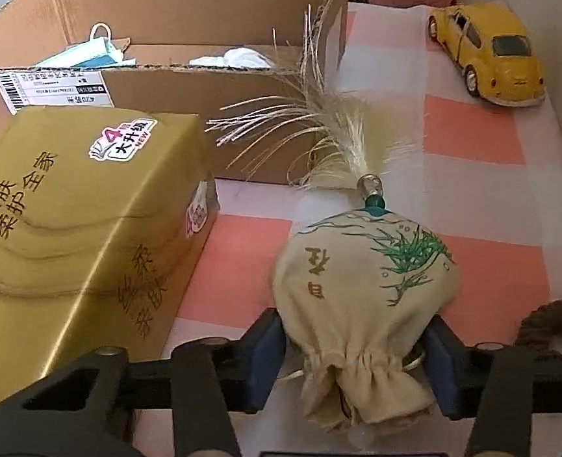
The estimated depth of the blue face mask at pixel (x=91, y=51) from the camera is 247 mm.
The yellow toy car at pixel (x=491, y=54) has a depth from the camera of 251 mm.
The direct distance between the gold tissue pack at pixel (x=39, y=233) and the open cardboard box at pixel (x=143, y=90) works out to 88 mm.
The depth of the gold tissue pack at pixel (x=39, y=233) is 137 mm.
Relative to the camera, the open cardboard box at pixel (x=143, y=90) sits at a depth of 199 mm.
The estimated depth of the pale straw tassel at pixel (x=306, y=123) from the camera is 199 mm.
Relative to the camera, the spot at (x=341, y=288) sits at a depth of 132 mm.
